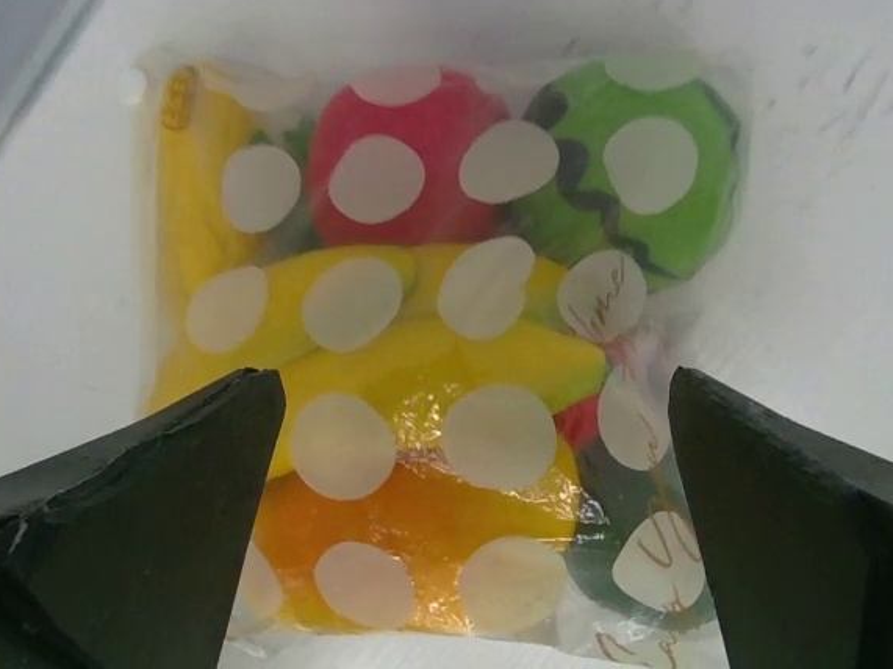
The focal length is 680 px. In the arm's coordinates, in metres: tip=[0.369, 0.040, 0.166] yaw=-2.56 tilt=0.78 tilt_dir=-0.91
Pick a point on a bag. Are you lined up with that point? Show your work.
Bag: at (469, 388)
Going straight down, the gripper lands at: (475, 348)
Error right in the image ≈ 0.000 m
Error up in the image ≈ -0.012 m
Image right, in the arm's axes = (cos(yaw), sin(yaw)) = (cos(-2.56), sin(-2.56)) = (-0.836, -0.549)
Image up, in the arm's axes = (-sin(yaw), cos(yaw)) = (0.549, -0.836)
Move = error right · image right + error up · image up = 0.000 · (-0.836, -0.549) + (-0.012) · (0.549, -0.836) = (-0.007, 0.010) m
Goal = tip + move = (0.369, 0.040) + (-0.007, 0.010) = (0.362, 0.050) m
Distance to move = √((-0.007)² + 0.010²) = 0.012 m
Lined up (within 0.02 m)? 0.012 < 0.02, so yes
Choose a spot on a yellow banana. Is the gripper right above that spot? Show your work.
Yellow banana: at (430, 357)
Going straight down, the gripper lands at: (475, 348)
Error right in the image ≈ -0.012 m
Error up in the image ≈ -0.003 m
Image right, in the arm's axes = (cos(yaw), sin(yaw)) = (cos(-2.56), sin(-2.56)) = (-0.836, -0.549)
Image up, in the arm's axes = (-sin(yaw), cos(yaw)) = (0.549, -0.836)
Move = error right · image right + error up · image up = -0.012 · (-0.836, -0.549) + (-0.003) · (0.549, -0.836) = (0.008, 0.009) m
Goal = tip + move = (0.369, 0.040) + (0.008, 0.009) = (0.377, 0.049) m
Distance to move = √(0.008² + 0.009²) = 0.012 m
Lined up (within 0.02 m)? 0.012 < 0.02, so yes
